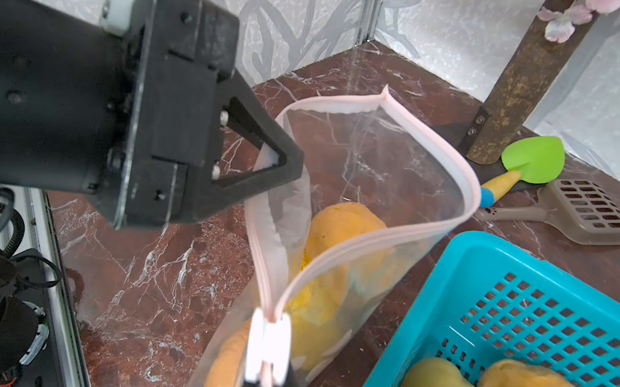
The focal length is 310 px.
Input: distance camera the surface at [584, 56]
A: 37.5 inches
B: 20.1 inches
Output: B
Input: Estimate depth: the white slider at [266, 349].
A: 1.8 inches
B: 3.5 inches
C: 0.9 inches
Output: B
Input: Tell me the distance from the viewpoint to the surface at [205, 50].
A: 7.2 inches
B: 3.4 inches
C: 15.2 inches
D: 32.0 inches
Output: B
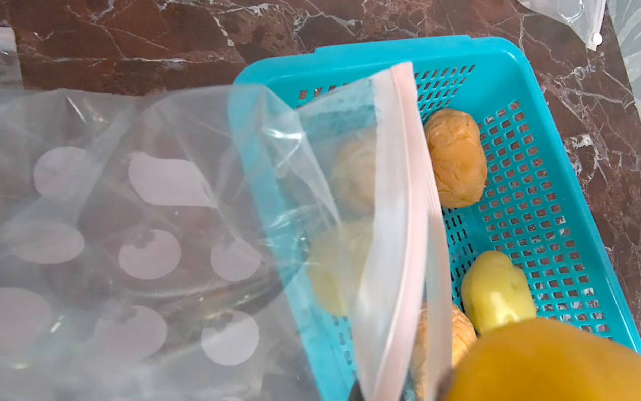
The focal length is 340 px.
Input: distance camera the surface at [221, 21]
A: 7.1 inches
B: 4.0 inches
C: 12.6 inches
Output: C
Input: Estimate depth: the surface at [503, 82].
A: 3.4 inches
B: 1.9 inches
C: 11.5 inches
D: 6.2 inches
Output: C
Input: Tell me the distance from the viewpoint to the surface at [370, 387].
A: 1.2 inches
B: 3.1 inches
C: 1.9 inches
Output: B
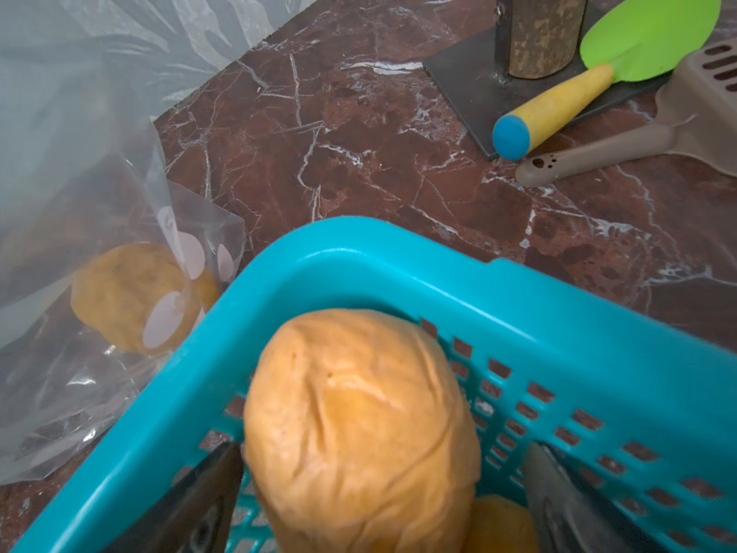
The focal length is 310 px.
Input: distance camera the corner potato at [359, 407]
A: 1.9 inches
B: 2.8 inches
Output: B
Input: Estimate depth: the surface at [180, 68].
A: 49.3 inches
B: 82.1 inches
C: 17.8 inches
D: 29.7 inches
Output: C
Input: Tell me the distance from the viewpoint to the surface at [358, 505].
A: 2.5 inches
B: 4.9 inches
Output: A
